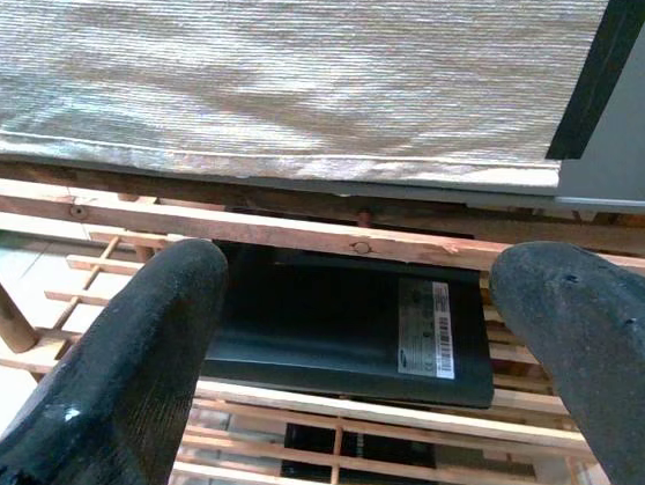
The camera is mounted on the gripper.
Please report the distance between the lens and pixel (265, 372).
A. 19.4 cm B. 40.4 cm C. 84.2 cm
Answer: B. 40.4 cm
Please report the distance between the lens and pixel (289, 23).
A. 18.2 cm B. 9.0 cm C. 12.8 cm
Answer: A. 18.2 cm
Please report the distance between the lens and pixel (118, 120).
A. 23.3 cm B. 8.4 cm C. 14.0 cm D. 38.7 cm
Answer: A. 23.3 cm
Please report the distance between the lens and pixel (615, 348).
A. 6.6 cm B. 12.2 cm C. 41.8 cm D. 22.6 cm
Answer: A. 6.6 cm
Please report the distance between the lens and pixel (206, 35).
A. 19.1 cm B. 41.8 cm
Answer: A. 19.1 cm
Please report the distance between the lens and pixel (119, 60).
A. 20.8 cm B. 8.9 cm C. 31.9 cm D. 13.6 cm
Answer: A. 20.8 cm
